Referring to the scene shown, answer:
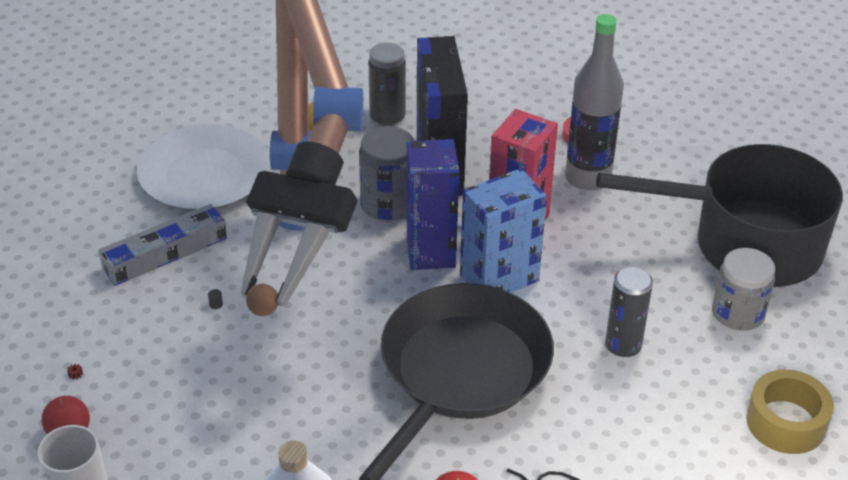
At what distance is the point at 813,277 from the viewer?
2.087 metres

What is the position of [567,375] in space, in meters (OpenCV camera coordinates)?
(0.200, 0.189, 1.939)

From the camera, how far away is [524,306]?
198.1 cm

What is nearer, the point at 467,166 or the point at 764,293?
the point at 764,293

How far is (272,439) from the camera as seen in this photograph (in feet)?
6.074

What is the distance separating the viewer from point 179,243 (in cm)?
208.3

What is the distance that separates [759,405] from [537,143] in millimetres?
490

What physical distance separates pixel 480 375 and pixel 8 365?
0.660 metres

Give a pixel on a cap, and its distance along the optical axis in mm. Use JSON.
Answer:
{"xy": [215, 299], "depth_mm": 2013}

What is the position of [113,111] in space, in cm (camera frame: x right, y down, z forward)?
(-52.9, -21.9, 236.8)

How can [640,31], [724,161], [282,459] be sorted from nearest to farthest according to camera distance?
[282,459] → [724,161] → [640,31]

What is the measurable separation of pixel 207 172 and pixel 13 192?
12.09 inches

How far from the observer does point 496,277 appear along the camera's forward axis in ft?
6.616

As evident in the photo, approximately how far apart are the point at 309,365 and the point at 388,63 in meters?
0.565

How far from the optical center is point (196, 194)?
2207mm

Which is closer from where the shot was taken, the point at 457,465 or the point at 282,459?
the point at 282,459

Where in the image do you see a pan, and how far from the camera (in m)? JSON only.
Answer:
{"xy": [461, 357], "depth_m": 1.957}

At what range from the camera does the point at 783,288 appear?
2.069 m

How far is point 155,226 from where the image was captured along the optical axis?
2.095m
